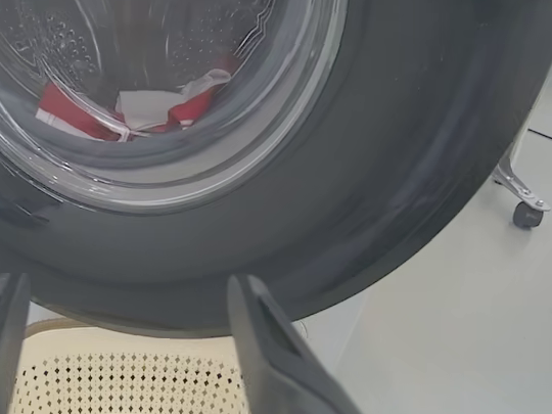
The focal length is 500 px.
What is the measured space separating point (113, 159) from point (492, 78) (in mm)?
313

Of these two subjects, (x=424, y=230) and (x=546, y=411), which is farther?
(x=546, y=411)

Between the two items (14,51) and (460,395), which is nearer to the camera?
(14,51)

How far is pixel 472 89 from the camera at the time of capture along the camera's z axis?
28.9 centimetres

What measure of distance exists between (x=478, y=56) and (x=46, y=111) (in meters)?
0.351

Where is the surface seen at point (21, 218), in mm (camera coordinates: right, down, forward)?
(-211, 9, 389)

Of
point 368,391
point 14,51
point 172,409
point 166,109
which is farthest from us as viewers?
point 368,391

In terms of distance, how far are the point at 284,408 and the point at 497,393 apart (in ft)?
2.651

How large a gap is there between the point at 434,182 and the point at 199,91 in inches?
10.19

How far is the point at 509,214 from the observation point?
1.313 m

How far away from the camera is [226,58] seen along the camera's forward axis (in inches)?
18.76

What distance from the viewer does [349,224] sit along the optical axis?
34.4 centimetres

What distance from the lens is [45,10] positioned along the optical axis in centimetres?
43.4

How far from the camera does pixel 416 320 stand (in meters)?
0.889

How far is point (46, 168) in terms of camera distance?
40.1 cm

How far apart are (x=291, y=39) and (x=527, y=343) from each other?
70.6 cm

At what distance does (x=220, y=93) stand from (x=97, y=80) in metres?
0.129

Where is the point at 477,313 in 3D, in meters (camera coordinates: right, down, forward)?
(0.333, 0.183, 0.949)

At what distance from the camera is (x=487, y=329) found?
2.998 feet

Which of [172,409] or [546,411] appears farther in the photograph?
[546,411]

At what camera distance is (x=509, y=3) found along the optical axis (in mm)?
268

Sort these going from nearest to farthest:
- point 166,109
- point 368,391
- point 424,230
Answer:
point 424,230, point 166,109, point 368,391

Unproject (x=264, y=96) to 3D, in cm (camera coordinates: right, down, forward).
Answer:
(-1.1, -9.6, 46.0)
